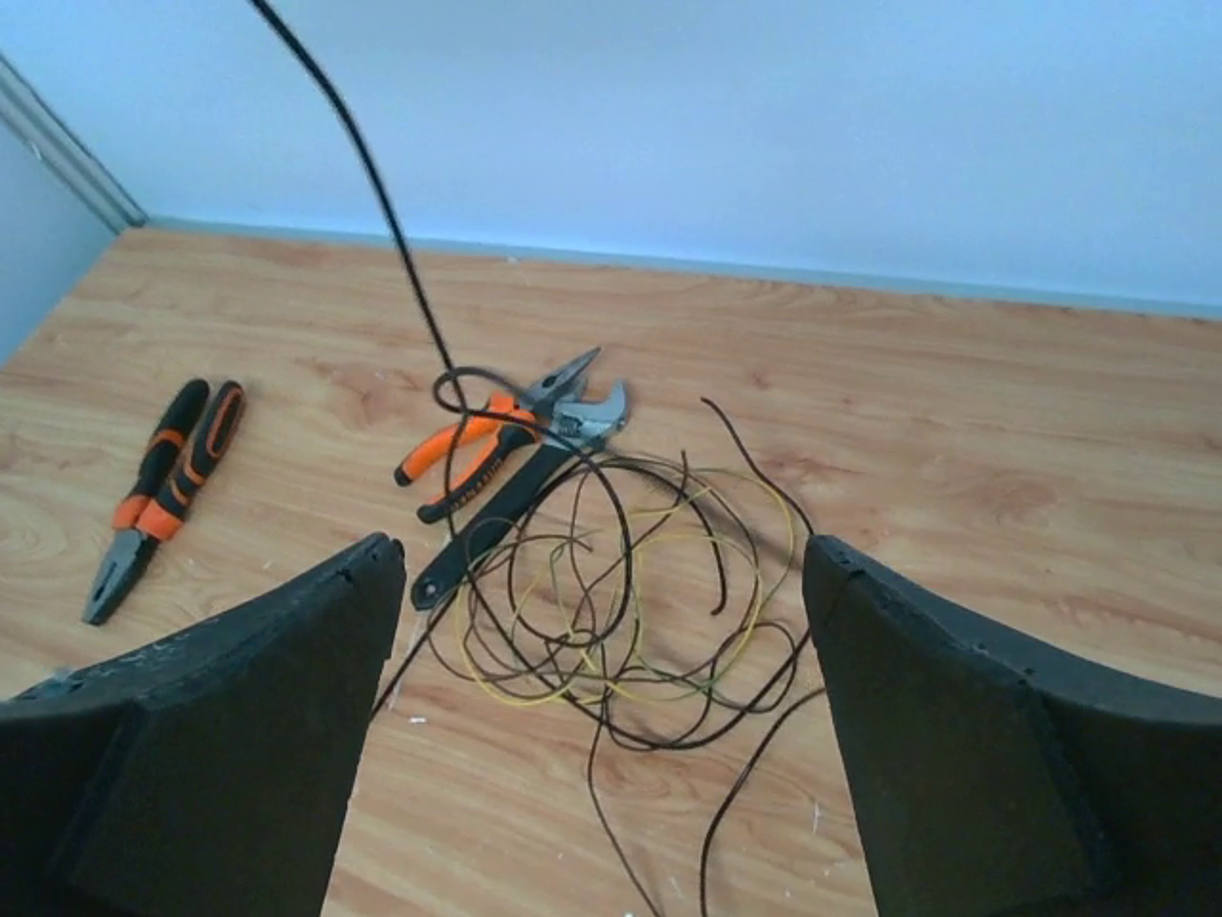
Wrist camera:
Along the viewing direction, how far away is the pliers at (176, 467)?
A: 0.542 m
B: 0.139 m
C: 0.070 m
D: 0.274 m
Answer: A
Please estimate the real-world length of the pliers at (176, 467), taking its longest visible dimension.
A: 0.267 m
B: 0.189 m
Answer: B
